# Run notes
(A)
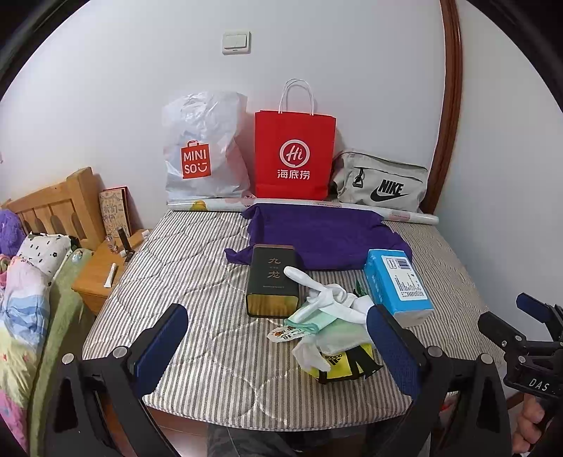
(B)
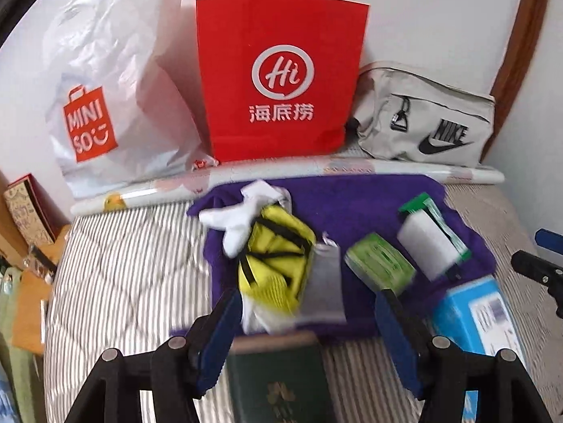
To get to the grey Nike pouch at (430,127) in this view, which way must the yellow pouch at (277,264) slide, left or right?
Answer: Right.
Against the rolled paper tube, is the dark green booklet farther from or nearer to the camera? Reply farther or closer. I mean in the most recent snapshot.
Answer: Closer.
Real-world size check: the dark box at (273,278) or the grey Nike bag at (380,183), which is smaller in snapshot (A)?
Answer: The dark box.
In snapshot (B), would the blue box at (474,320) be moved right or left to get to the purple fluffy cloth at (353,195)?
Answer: Left.
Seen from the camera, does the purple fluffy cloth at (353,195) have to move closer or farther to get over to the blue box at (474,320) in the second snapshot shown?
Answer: Closer.
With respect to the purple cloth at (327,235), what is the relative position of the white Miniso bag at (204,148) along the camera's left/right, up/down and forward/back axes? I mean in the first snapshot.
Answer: 32 cm left, 23 cm up and 3 cm back.
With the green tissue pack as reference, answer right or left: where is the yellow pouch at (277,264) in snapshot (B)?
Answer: Left.
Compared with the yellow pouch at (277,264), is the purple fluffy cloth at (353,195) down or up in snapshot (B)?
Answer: Up.
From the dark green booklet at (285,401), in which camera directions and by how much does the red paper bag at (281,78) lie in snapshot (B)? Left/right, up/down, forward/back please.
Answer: 2 cm left, 34 cm up and 14 cm forward.
